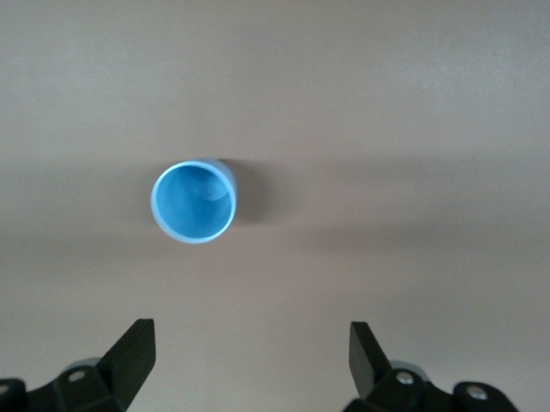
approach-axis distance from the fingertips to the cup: 257 mm.
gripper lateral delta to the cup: Left 90 mm.
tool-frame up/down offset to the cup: Up 43 mm.
